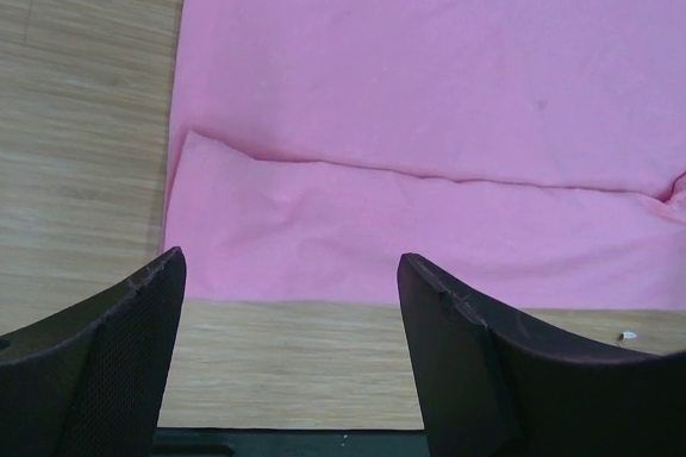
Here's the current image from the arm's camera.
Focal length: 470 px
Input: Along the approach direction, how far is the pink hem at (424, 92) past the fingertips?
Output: 7 inches
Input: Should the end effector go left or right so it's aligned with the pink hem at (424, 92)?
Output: right
